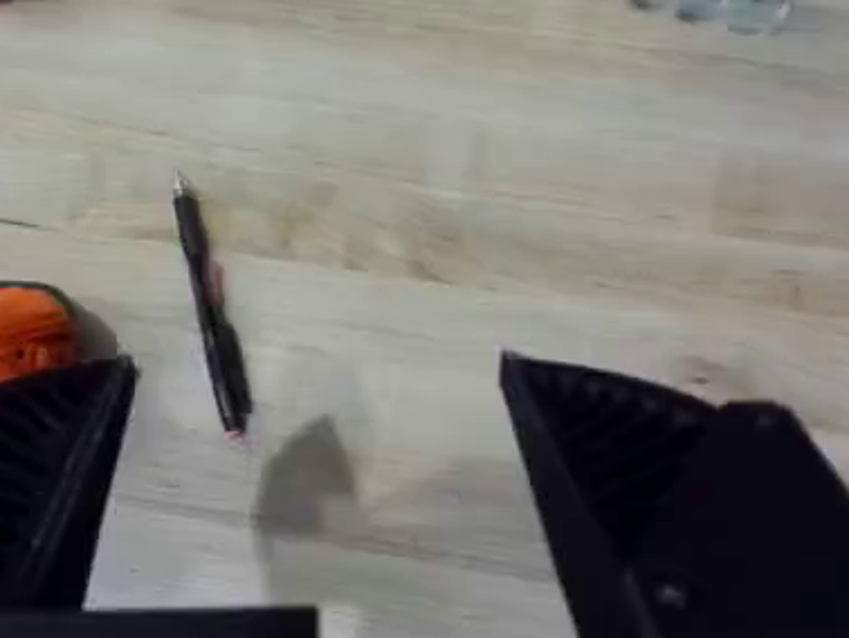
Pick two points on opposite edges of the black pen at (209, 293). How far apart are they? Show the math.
True size ≈ 14.5 cm
Edge pixels: (184, 175), (240, 434)
Apparent size = √((240 − 184)² + (434 − 175)²) = 265 px
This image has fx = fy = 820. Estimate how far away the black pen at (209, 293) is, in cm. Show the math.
Distance from the camera = focal length × true size ÷ apparent size = 820 × 14.5 ÷ 265 = 44.9 cm
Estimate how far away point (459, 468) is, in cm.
39.8
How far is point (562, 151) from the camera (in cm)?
43.2
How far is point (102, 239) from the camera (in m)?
0.44
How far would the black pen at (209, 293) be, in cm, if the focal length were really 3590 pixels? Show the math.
Distance from the camera = focal length × true size ÷ apparent size = 3590 × 14.5 ÷ 265 = 196.4 cm
